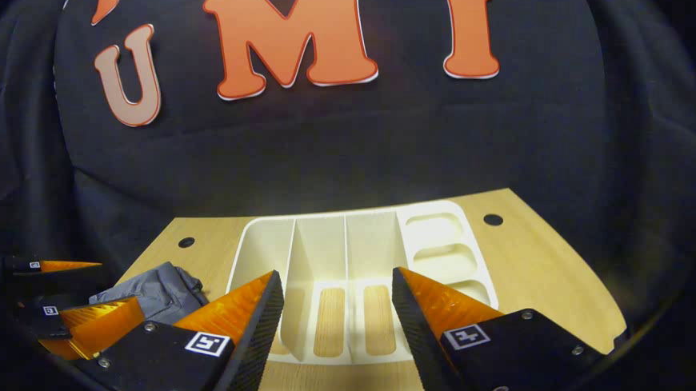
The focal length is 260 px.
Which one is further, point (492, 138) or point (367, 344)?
point (492, 138)

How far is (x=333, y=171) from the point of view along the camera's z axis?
0.608m

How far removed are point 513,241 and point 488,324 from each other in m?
0.524

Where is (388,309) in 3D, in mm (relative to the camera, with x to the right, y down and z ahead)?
(72, 224, 402)

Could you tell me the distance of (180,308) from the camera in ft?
1.192

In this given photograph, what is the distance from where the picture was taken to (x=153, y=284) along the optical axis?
391 mm

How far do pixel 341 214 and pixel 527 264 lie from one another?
403 mm

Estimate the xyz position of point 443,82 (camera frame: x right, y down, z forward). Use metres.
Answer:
(0.211, -0.265, 0.473)

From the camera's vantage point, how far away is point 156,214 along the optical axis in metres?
0.694

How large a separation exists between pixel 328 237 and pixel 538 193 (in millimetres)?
711

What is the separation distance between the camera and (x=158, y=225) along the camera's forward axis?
0.696 meters

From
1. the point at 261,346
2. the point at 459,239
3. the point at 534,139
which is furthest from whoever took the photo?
the point at 534,139

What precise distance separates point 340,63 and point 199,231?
65.7 cm

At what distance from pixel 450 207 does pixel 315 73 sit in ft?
1.255

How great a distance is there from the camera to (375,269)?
0.451m

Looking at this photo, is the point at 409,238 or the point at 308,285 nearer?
the point at 409,238

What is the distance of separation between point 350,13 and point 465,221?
474mm

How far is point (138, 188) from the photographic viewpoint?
633 mm

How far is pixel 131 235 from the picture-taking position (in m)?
0.616

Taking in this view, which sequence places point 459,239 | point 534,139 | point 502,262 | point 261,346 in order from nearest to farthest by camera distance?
1. point 261,346
2. point 459,239
3. point 502,262
4. point 534,139

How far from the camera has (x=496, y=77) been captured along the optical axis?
1.508 ft

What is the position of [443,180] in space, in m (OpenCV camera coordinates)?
(0.246, -0.039, 0.628)

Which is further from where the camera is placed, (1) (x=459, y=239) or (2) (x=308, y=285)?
(2) (x=308, y=285)
